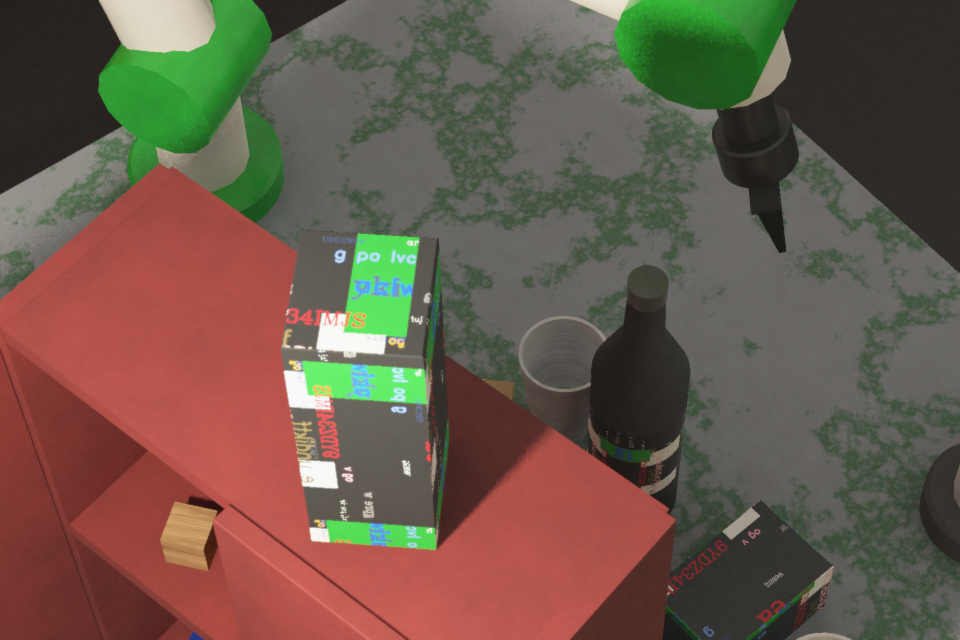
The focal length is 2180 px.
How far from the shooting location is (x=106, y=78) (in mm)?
1843

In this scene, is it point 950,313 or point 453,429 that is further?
point 950,313

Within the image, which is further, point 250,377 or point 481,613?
point 250,377

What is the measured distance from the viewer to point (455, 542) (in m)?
1.23

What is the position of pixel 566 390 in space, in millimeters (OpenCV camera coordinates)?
(70, 57, 1760)

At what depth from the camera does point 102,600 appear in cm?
161.8

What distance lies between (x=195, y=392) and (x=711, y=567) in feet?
1.84

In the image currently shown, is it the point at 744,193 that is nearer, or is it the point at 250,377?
the point at 250,377

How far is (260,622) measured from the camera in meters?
1.31

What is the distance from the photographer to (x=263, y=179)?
1972 millimetres

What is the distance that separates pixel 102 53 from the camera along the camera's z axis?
9.637 feet

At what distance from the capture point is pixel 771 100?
161.2 centimetres

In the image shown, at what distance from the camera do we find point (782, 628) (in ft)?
5.62

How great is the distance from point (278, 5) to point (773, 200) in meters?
1.47

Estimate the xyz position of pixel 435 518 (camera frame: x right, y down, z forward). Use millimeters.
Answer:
(-25, 110, 1205)

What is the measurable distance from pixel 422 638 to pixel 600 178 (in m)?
0.88

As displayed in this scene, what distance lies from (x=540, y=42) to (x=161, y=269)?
0.84 meters
